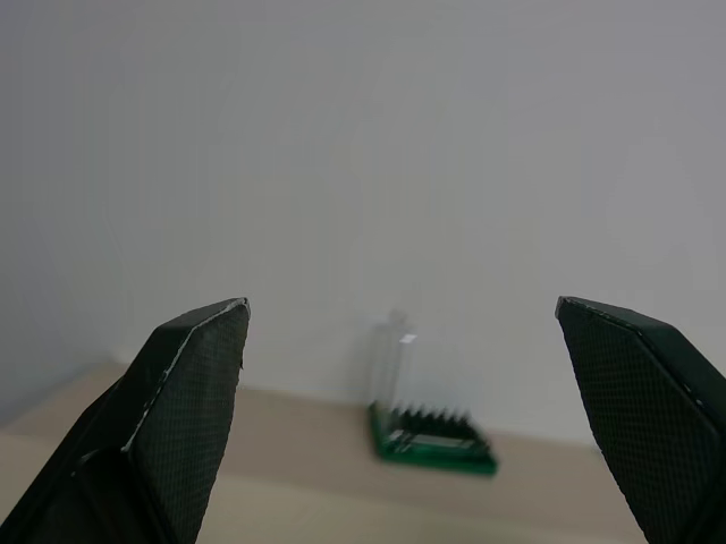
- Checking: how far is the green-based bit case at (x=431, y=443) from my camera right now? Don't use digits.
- fifty-five centimetres
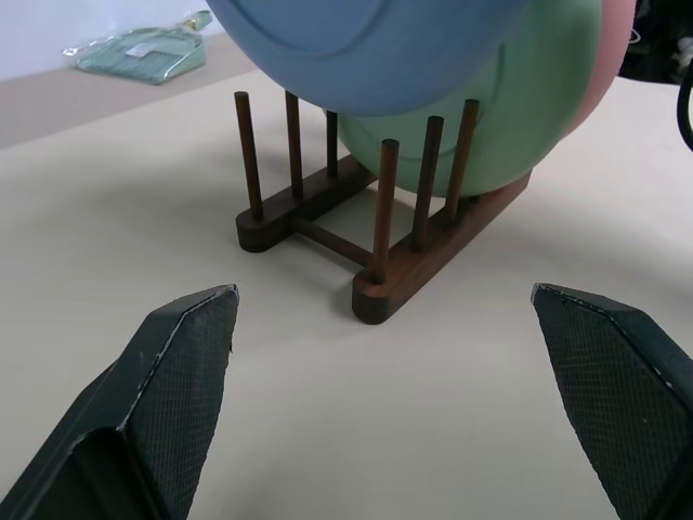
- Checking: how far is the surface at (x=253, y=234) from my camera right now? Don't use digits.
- twenty-six centimetres
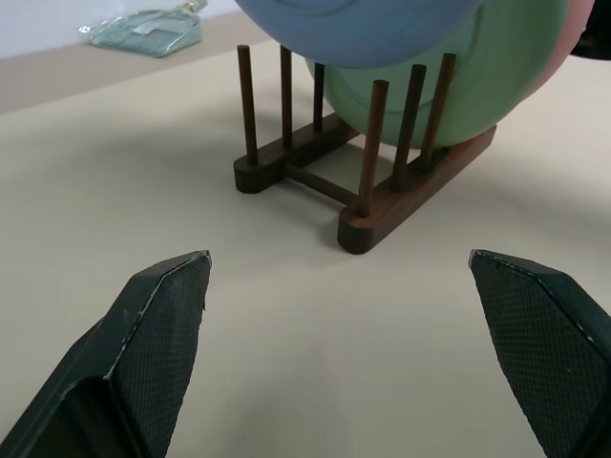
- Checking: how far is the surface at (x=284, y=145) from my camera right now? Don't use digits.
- twenty-nine centimetres
